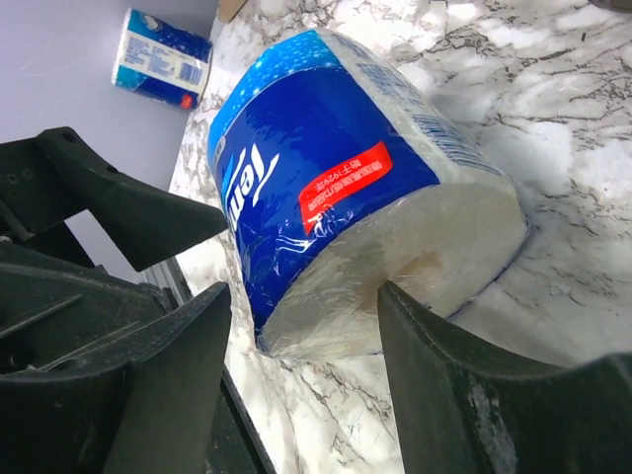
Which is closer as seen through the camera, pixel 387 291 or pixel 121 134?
pixel 387 291

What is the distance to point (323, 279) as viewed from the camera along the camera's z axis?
0.392 feet

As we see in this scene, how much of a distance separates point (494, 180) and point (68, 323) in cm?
18.1

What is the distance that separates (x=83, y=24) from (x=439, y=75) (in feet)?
1.80

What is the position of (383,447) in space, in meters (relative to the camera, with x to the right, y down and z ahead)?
(0.035, 0.112, 0.206)

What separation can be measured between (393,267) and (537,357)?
0.07 meters

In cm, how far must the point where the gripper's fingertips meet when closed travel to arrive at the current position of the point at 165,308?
6.6

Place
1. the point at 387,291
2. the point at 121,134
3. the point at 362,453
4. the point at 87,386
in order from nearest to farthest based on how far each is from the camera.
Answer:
1. the point at 87,386
2. the point at 387,291
3. the point at 362,453
4. the point at 121,134

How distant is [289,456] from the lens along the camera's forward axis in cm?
27.2

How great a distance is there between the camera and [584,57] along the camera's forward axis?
152mm

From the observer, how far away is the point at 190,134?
0.58 metres

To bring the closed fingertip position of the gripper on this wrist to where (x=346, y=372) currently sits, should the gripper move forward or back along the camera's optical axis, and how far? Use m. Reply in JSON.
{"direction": "forward", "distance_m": 0.089}

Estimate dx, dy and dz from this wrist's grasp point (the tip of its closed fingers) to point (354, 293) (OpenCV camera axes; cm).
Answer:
(1.8, -0.1, -1.6)

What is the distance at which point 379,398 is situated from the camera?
213 mm

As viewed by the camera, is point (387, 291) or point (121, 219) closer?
point (387, 291)

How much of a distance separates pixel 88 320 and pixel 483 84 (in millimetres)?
213

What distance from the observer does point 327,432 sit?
0.799 feet

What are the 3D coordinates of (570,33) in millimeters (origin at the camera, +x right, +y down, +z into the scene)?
(103, -85, 158)

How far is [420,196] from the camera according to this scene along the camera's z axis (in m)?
0.11

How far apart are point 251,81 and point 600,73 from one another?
0.447ft

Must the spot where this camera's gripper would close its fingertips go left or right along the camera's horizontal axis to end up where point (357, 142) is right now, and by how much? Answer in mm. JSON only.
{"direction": "right", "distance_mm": 18}

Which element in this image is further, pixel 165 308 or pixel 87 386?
pixel 165 308

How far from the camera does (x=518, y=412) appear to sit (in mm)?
49

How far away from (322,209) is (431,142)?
40mm

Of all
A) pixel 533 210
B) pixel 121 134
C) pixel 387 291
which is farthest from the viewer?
pixel 121 134

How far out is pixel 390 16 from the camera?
0.25 m

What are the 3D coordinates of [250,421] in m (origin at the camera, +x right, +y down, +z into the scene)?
(-0.058, 0.154, 0.325)
